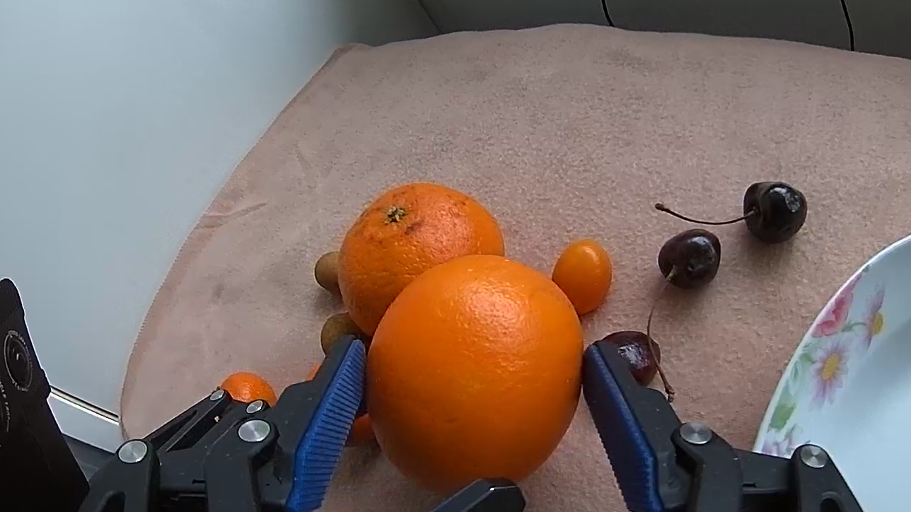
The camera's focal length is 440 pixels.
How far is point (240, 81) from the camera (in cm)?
38.0
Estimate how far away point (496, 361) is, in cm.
10.0
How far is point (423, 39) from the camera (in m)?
0.374
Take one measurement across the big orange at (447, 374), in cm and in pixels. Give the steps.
Actual size ≈ 5.8 cm
Edge pixels: (367, 374), (581, 374)
Size in the image = 581 - 367 = 214 px
